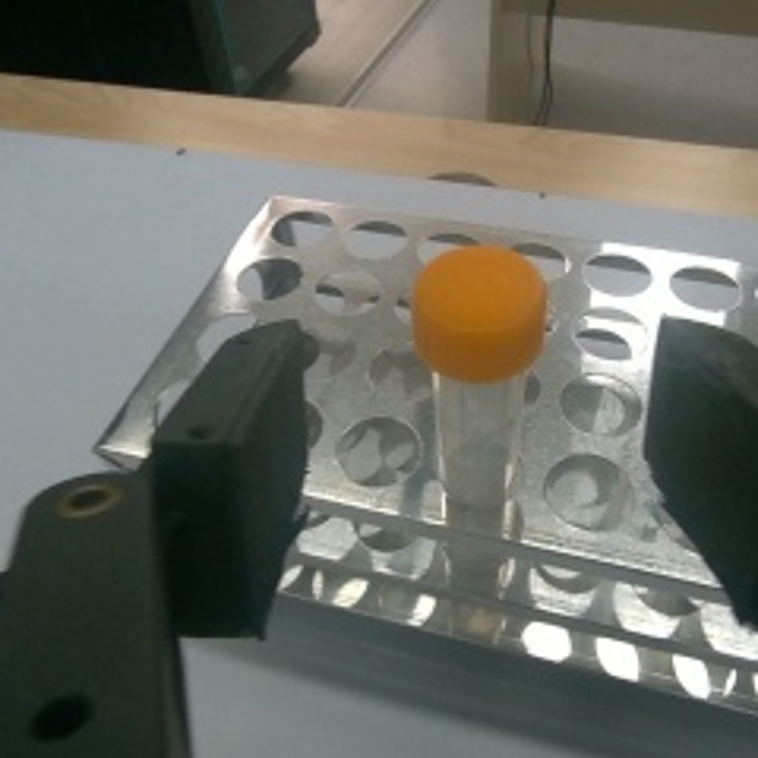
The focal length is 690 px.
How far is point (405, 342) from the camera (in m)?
0.171
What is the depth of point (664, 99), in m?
1.822
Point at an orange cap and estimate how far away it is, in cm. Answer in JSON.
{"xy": [478, 301], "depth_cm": 10.2}
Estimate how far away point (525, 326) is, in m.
0.102
